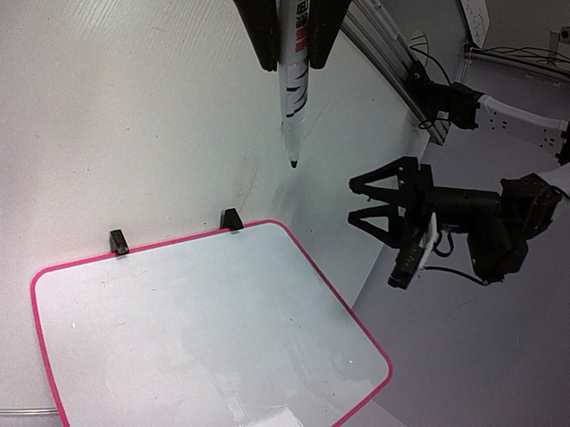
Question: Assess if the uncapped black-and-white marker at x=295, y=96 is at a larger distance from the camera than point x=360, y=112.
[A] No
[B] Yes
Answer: A

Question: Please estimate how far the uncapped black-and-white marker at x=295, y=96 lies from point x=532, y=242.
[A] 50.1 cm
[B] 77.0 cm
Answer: B

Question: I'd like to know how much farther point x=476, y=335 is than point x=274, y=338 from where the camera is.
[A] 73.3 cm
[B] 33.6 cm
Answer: B

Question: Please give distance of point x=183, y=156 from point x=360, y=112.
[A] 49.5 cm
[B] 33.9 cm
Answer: B

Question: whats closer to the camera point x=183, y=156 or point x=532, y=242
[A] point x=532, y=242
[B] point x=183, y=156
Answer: B

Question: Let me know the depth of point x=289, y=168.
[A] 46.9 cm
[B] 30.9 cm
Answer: A

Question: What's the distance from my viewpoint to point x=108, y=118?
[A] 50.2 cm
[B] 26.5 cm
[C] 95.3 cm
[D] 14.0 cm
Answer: B

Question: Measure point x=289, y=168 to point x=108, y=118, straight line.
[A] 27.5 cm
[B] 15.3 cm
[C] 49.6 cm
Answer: A

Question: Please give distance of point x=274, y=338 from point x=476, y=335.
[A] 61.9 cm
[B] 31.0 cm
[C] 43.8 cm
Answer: A

